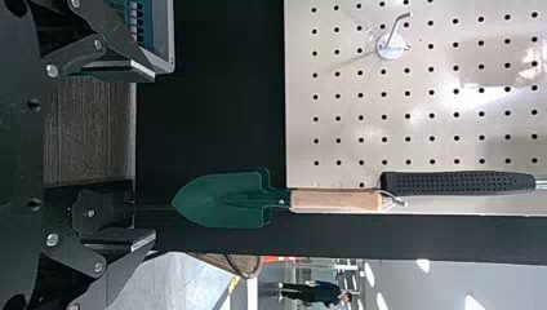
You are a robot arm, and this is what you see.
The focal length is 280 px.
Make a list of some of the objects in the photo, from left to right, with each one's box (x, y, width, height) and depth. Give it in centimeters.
1. teal plastic basket: [104, 0, 51, 53]; 31.6 cm
2. green garden trowel: [172, 169, 210, 60]; 29.0 cm
3. white pegboard: [285, 0, 262, 214]; 34.8 cm
4. metal wall hook: [377, 12, 36, 47]; 35.7 cm
5. black tool handle: [381, 170, 154, 26]; 26.4 cm

